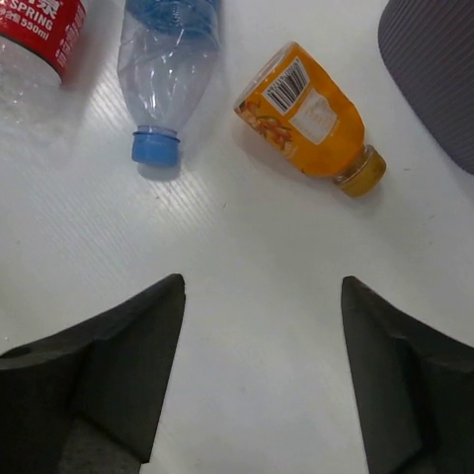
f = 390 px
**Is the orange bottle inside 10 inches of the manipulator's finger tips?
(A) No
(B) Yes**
B

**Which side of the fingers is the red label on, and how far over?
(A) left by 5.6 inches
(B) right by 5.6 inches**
A

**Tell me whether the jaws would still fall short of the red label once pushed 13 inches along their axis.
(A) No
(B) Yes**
A

